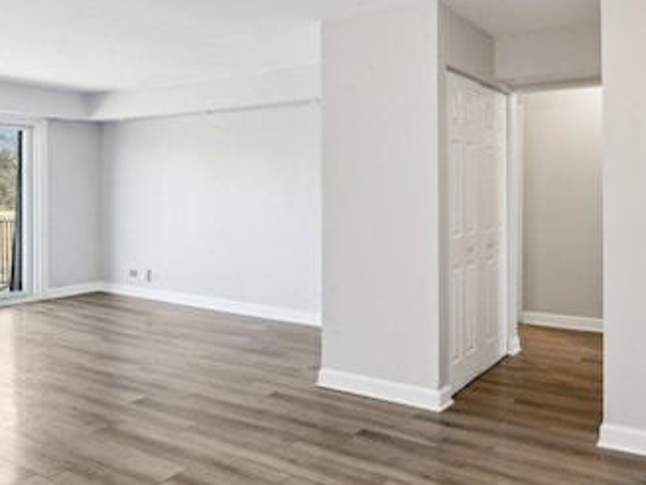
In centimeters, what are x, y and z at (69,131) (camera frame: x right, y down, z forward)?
(-306, -139, 754)

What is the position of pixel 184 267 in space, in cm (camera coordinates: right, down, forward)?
(-156, 26, 703)

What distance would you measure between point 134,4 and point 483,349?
327cm

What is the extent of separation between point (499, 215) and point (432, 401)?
159 cm

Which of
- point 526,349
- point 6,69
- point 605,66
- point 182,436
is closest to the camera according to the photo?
point 605,66

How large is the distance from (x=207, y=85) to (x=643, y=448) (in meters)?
5.24

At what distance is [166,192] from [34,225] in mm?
1599

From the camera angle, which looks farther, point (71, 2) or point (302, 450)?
point (71, 2)

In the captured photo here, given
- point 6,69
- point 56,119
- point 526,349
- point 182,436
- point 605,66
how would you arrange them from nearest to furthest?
point 605,66 < point 182,436 < point 526,349 < point 6,69 < point 56,119

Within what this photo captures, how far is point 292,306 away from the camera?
606 cm

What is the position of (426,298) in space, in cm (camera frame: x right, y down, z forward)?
(63, 33, 350)

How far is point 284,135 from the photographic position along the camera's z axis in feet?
19.8

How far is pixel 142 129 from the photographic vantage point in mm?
7326

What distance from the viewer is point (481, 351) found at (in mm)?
4168

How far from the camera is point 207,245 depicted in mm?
6775

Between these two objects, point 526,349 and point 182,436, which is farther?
point 526,349

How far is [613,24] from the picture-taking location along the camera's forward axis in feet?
8.98

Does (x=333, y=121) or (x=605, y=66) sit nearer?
(x=605, y=66)

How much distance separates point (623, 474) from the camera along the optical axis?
2.66 metres

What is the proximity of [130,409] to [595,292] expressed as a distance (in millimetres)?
3952

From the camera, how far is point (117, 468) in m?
3.03

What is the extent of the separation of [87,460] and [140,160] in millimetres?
4850

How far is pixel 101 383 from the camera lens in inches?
170
